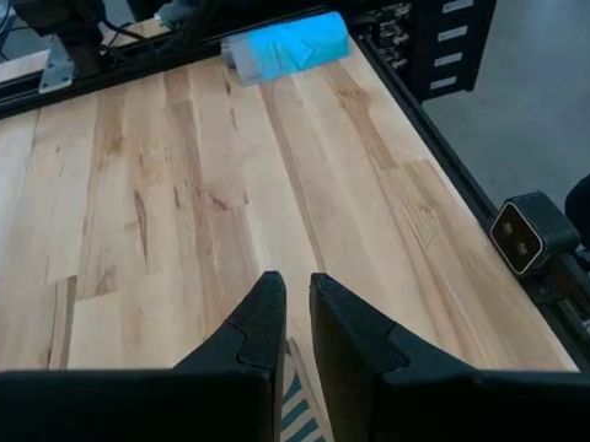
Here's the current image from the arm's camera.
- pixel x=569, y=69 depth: 1620 mm
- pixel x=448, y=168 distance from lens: 388 mm
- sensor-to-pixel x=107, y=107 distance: 533 mm
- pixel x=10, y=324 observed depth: 342 mm
